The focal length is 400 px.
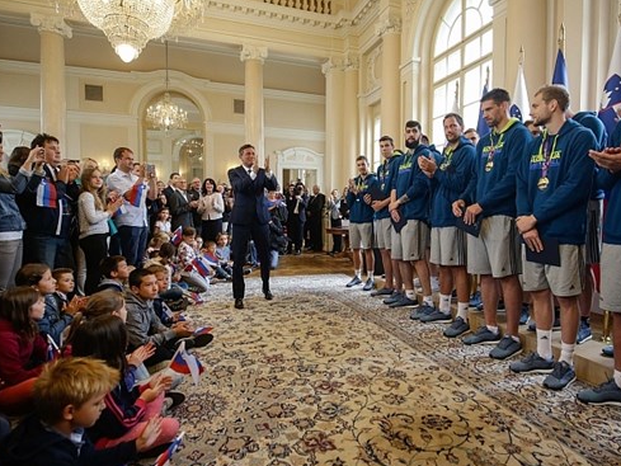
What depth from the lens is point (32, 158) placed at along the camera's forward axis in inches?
112

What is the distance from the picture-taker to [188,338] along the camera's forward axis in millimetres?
2633

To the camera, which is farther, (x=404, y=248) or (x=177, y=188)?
(x=177, y=188)

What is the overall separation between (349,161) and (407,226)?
21.7 ft

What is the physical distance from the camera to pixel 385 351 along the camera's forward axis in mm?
2775

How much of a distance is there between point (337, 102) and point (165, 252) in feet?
23.9

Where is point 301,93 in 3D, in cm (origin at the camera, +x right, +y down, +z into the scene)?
(-25, -458, 1336)

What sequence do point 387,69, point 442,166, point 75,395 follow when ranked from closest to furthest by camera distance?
point 75,395 → point 442,166 → point 387,69

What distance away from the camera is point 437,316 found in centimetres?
346

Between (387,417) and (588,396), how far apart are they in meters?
1.03

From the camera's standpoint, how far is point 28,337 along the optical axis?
1.92 m

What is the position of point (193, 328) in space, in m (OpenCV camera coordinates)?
(-0.96, 0.79, 3.47)

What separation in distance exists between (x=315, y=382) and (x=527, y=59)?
172 inches

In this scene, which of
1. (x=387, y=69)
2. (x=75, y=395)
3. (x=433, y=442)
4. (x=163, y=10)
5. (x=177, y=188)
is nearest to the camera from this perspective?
(x=75, y=395)

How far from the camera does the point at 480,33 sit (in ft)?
19.8

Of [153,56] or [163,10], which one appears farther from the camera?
[153,56]

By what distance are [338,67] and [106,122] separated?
6683 mm

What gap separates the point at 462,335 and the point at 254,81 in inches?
340

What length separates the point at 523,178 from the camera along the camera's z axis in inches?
94.5

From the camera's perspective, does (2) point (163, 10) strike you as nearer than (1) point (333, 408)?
No

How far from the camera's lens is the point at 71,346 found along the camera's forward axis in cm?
172

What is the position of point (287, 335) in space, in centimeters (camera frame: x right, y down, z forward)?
(-17, 80, 318)

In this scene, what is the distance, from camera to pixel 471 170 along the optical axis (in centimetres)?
304
